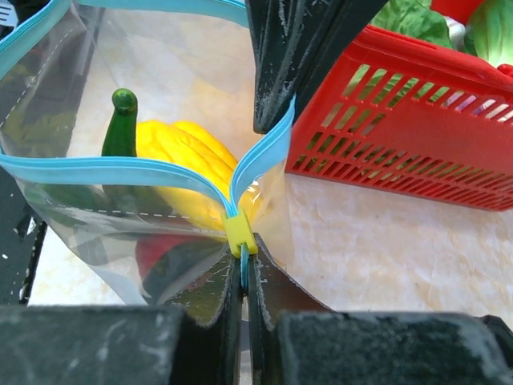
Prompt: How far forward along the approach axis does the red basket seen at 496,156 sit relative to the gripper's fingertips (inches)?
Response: Still 7.8 in.

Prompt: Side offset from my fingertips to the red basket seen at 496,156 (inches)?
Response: About 10.8 in to the right, I think.

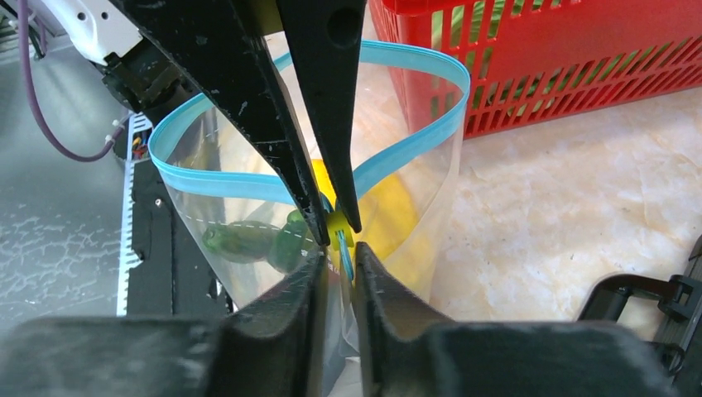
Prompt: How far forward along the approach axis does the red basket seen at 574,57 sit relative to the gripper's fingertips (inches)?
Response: Still 9.1 in.

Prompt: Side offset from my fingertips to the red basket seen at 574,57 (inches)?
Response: About 8.3 in to the right, I think.

